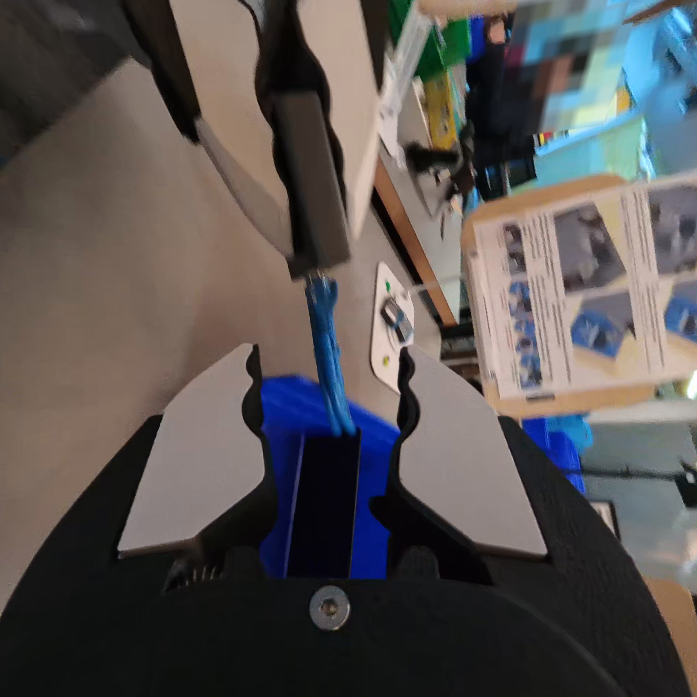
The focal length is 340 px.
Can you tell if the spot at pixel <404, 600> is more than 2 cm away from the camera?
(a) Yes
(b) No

a

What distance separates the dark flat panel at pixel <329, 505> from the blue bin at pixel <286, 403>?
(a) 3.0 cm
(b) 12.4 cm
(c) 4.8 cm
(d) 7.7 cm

b

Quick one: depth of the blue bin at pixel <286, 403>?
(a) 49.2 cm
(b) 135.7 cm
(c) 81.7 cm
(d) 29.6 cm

d

